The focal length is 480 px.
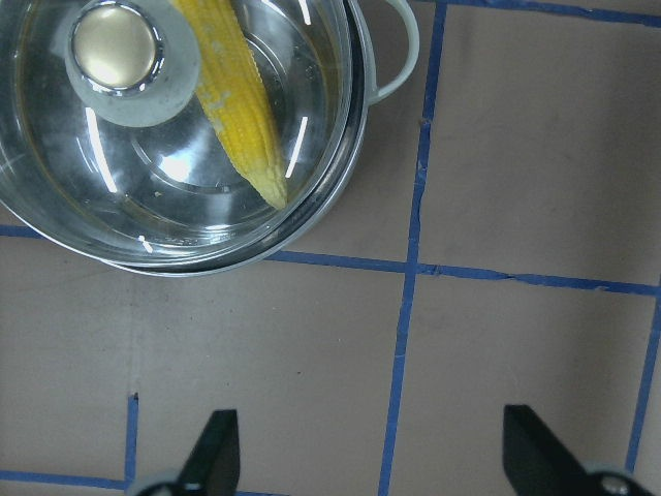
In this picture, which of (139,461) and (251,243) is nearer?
(251,243)

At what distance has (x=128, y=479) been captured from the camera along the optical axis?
461mm

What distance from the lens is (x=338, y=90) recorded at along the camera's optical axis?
1.008ft

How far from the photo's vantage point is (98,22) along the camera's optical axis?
0.225 m

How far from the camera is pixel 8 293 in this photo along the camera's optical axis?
0.440 metres

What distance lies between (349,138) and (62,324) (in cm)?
32.9

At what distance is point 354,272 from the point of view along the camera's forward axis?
439 mm

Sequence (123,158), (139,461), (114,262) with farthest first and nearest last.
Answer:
1. (139,461)
2. (123,158)
3. (114,262)

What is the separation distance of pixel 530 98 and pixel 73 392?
0.496 m

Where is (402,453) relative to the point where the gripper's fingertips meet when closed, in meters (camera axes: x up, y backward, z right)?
(-0.138, -0.299, 0.055)

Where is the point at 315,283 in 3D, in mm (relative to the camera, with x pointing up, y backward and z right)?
(-33, -440, -16)

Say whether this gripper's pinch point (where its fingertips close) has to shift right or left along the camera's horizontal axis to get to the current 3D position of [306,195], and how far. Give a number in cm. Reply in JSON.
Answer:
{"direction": "left", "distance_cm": 2.8}

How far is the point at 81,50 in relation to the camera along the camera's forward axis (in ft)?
0.739

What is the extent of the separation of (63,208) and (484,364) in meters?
0.372

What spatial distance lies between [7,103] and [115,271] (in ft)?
0.591

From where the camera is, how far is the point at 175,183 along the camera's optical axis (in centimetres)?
38.9

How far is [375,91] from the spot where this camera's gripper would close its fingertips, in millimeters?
210

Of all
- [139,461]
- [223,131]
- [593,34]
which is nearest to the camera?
[223,131]

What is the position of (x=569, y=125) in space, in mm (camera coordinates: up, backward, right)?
(109, -425, 210)

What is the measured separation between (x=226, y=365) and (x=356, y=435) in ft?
0.460

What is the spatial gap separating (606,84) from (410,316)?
26.9 cm

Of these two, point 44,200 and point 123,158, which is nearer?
point 44,200

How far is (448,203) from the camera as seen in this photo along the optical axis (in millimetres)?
432

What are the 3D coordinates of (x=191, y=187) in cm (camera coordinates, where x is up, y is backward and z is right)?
(4.9, -38.9, -11.4)

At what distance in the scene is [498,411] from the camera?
45.5cm

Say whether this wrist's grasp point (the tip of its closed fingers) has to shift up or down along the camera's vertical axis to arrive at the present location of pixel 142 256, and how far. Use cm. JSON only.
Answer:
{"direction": "up", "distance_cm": 5.2}

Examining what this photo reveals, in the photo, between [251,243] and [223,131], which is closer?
[251,243]
